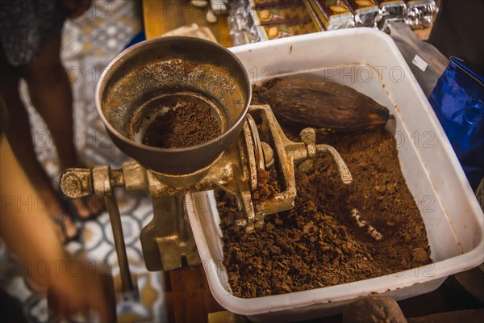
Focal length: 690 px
So which is further, the wrapped snack package near (287, 30) or the brown cocoa pod near (322, 106)?
the wrapped snack package
